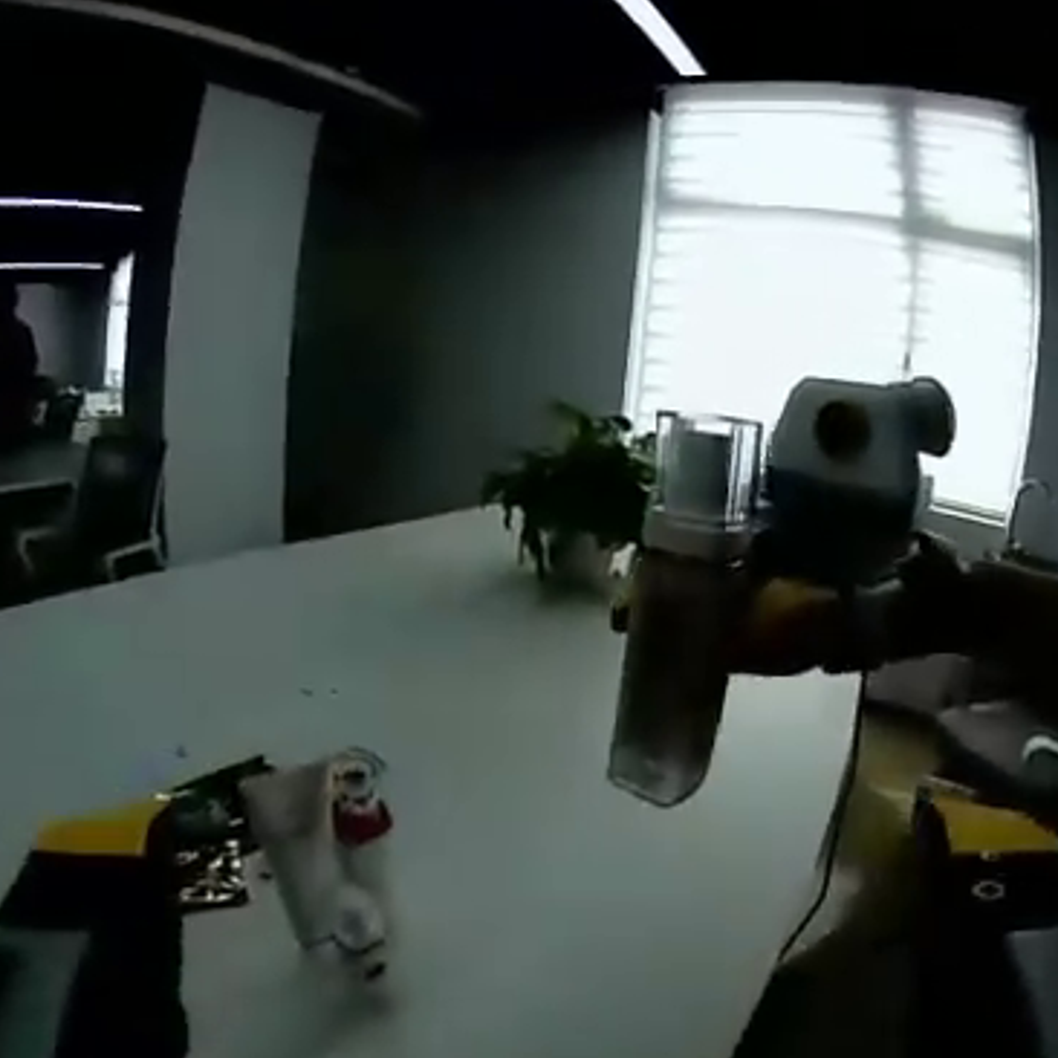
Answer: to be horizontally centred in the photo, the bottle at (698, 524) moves left.
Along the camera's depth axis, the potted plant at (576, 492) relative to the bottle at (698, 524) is farther.
